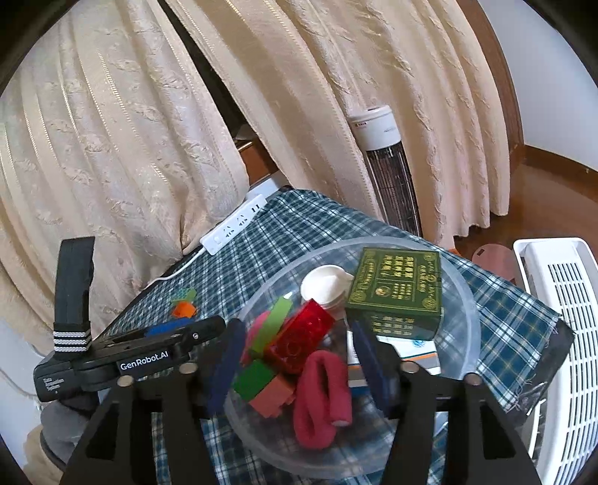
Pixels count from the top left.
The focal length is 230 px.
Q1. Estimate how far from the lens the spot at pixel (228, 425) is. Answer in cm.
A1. about 17.7 cm

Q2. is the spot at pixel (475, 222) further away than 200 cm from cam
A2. nope

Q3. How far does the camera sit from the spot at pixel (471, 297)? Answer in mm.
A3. about 132 mm

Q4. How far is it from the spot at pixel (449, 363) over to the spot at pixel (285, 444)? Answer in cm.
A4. about 14.1 cm

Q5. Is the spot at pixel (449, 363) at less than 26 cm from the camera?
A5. yep

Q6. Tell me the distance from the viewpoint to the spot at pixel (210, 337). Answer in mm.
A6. about 179 mm

